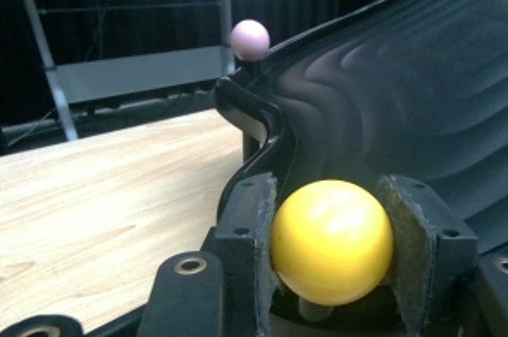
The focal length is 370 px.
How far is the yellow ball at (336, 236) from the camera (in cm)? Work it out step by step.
Actual size ≈ 3.0 cm
Endpoints: (288, 285), (374, 199)
Size in the image = √((374 - 288)² + (285 - 199)²) = 122 px
Depth = focal length × actual size / size in the image = 370 × 3.0 / 122 = 9.1 cm
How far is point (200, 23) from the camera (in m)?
1.915
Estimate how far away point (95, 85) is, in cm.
151.3
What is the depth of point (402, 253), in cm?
8.6
